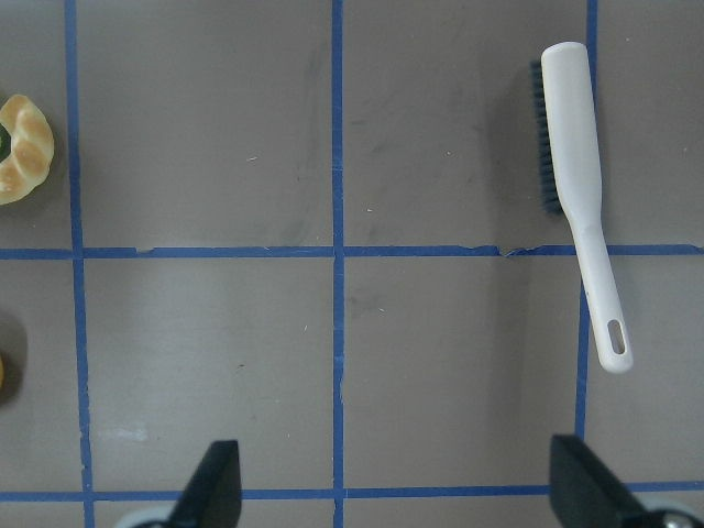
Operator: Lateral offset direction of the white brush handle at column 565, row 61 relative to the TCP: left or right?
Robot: Right.
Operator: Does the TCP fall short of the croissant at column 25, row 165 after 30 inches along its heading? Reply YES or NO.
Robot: NO.
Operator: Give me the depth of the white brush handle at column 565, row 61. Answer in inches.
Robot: 17.1 inches.
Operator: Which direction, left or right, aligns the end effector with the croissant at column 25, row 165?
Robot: Left.
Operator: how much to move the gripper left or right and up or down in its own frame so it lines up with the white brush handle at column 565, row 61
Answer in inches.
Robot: 6.5 inches right, then 8.0 inches up.
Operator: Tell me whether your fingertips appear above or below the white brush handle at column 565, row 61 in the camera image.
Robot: Below.
